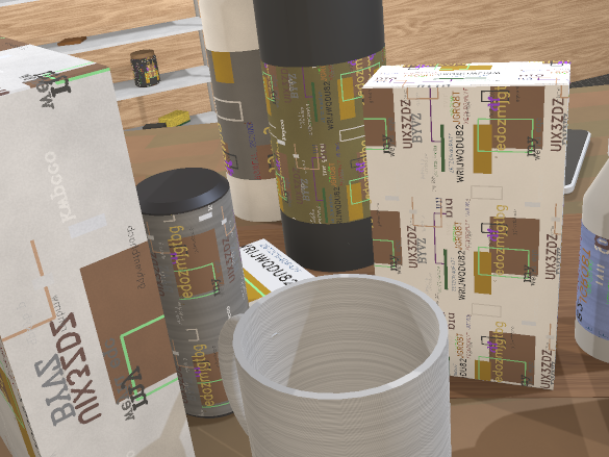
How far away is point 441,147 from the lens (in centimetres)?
35.5

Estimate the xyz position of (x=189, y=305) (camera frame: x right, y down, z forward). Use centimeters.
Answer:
(-5.9, 3.9, 36.5)

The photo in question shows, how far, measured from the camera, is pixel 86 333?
0.288 metres

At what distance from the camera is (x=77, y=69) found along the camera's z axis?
26.1cm

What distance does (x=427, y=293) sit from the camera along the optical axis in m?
0.396

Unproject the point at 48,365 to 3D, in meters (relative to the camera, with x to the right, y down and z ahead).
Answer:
(-0.102, 0.055, 0.281)

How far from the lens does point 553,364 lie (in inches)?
15.38

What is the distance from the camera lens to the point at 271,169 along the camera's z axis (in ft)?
1.977

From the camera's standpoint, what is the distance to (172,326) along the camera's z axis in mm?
374

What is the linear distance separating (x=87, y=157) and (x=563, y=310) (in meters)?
0.324

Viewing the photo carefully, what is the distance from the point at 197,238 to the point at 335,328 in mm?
83

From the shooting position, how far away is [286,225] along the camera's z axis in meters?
0.543

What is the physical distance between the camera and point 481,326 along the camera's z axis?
39.4 centimetres

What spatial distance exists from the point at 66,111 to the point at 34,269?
61 mm

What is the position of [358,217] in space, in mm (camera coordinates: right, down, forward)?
(39, -8, 517)
